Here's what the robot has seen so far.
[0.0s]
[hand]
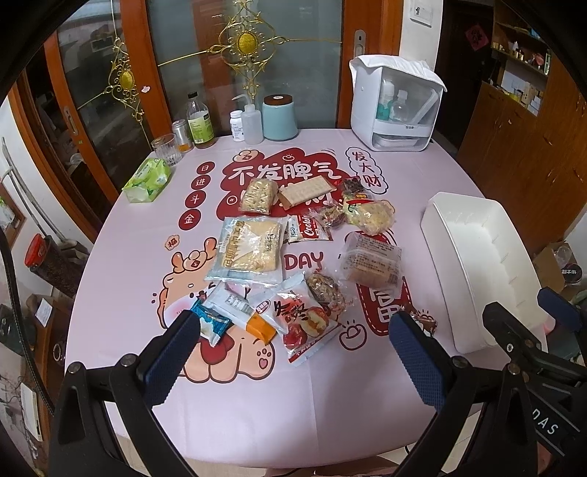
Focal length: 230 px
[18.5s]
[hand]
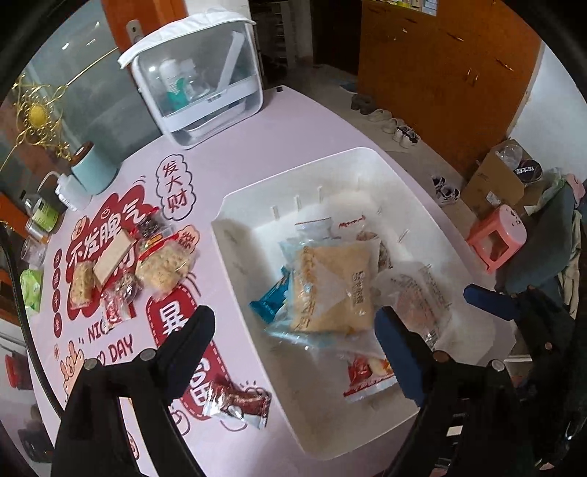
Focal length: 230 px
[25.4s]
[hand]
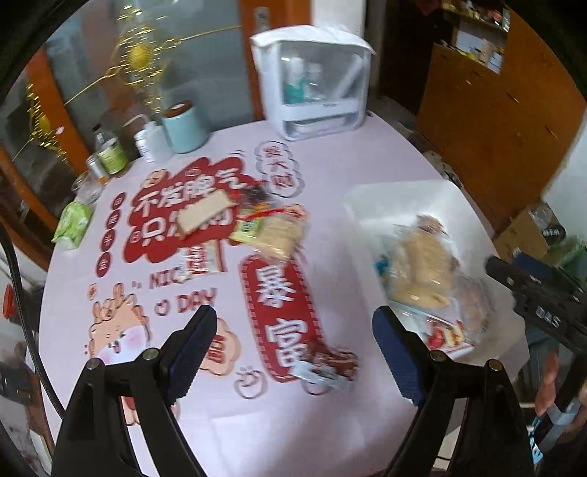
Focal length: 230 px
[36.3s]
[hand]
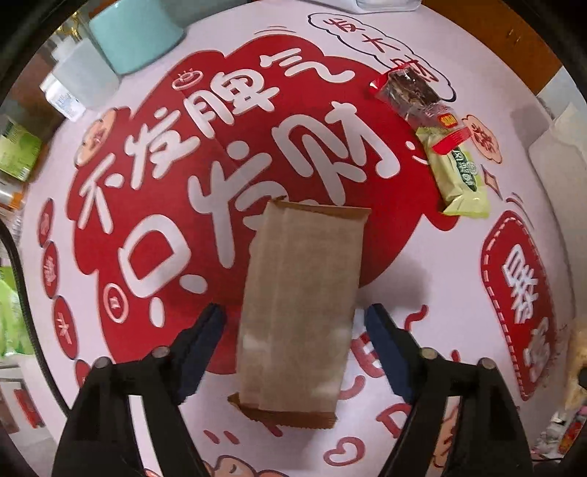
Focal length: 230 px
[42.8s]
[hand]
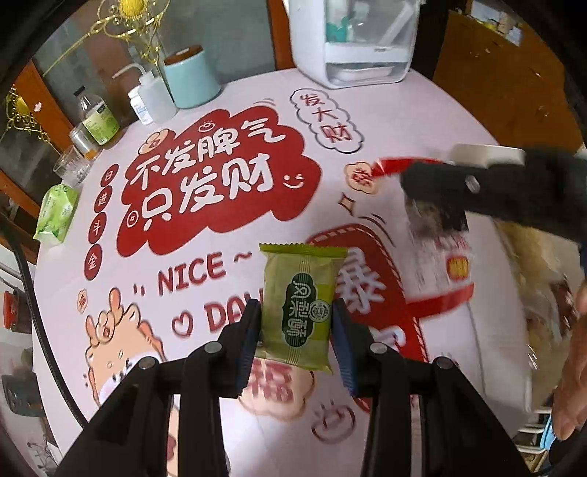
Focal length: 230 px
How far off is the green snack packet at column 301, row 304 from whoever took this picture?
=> 4.3 inches
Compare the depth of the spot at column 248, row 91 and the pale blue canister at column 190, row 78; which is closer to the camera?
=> the pale blue canister at column 190, row 78
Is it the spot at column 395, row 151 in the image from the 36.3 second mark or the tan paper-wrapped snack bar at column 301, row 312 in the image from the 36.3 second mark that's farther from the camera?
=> the spot at column 395, row 151 in the image from the 36.3 second mark
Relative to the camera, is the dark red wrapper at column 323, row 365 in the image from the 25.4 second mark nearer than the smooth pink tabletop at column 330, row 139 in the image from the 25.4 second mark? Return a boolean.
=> true
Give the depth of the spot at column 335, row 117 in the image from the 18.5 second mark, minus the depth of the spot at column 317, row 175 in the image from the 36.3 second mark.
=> 13.0 inches
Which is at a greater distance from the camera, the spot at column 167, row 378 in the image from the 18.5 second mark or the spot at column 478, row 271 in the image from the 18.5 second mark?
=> the spot at column 478, row 271 in the image from the 18.5 second mark
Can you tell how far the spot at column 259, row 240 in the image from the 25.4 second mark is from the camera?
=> 13.9 inches
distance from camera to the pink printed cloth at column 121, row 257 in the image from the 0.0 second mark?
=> 16.2 inches
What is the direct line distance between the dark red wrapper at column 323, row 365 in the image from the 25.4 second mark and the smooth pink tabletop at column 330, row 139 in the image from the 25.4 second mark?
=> 20.9 inches
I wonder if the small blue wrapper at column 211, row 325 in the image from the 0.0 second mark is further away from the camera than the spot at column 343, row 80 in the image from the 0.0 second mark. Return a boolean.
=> false
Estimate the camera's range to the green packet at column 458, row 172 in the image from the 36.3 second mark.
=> 4.5 inches
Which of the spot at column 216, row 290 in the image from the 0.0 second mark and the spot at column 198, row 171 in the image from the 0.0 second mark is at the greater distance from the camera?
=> the spot at column 198, row 171 in the image from the 0.0 second mark
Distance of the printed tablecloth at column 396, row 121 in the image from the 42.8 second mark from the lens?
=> 13.0 inches
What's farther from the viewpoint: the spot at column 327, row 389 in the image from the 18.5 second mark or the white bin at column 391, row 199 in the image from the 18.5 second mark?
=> the white bin at column 391, row 199 in the image from the 18.5 second mark
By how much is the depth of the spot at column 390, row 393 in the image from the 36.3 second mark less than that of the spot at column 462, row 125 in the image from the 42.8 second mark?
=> 8.7 inches
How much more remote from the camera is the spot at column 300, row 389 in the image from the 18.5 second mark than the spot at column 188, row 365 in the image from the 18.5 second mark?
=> 6.3 inches
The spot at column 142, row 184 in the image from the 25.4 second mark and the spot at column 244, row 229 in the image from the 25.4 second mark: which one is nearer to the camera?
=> the spot at column 244, row 229 in the image from the 25.4 second mark
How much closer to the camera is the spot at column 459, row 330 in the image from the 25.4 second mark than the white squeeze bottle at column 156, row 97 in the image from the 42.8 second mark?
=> 3.8 inches
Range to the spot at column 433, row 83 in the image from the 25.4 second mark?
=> 49.4 inches
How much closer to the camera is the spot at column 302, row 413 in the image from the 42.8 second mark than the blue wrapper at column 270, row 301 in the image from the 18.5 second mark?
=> 3.4 inches
